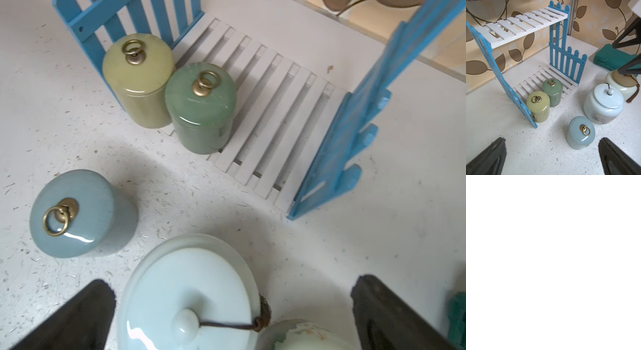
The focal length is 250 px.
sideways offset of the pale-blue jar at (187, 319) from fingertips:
left by 33 millimetres
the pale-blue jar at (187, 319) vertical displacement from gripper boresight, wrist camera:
down by 102 millimetres
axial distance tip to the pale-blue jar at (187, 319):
53 millimetres
